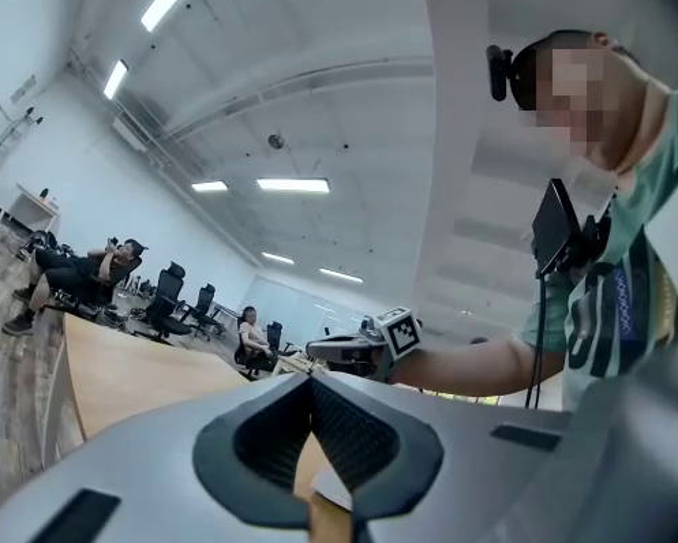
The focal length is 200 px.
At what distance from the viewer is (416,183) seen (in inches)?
118.32

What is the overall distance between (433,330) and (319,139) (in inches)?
251.36

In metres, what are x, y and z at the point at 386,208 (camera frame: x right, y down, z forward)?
(0.914, -1.182, 3.775)

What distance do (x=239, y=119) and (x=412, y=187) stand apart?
307.5 centimetres

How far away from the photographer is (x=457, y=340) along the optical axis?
6245 mm

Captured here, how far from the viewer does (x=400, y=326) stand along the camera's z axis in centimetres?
33.2

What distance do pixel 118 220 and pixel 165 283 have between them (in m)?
2.916

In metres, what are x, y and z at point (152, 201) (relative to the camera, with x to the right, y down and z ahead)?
(-4.414, -1.704, 3.538)

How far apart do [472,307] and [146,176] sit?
9525mm

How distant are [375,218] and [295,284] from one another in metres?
3.444

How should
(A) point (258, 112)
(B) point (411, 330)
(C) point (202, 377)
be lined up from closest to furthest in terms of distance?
1. (B) point (411, 330)
2. (C) point (202, 377)
3. (A) point (258, 112)

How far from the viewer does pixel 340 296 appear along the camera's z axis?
6183mm

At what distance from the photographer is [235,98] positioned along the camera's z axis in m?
2.095

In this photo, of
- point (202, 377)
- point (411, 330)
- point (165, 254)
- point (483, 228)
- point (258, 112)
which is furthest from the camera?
point (165, 254)

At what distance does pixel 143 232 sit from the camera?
11.468ft

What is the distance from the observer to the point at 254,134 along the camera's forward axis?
9.683ft

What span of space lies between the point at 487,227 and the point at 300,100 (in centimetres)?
349.2

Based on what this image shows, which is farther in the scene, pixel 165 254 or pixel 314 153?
pixel 165 254

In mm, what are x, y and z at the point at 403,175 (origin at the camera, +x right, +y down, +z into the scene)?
(1007, -1450, 2951)

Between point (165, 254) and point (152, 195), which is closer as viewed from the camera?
point (152, 195)

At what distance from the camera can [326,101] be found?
216.2 centimetres

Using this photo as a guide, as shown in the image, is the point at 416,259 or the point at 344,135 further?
the point at 416,259

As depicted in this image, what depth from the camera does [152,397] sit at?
1.178 feet
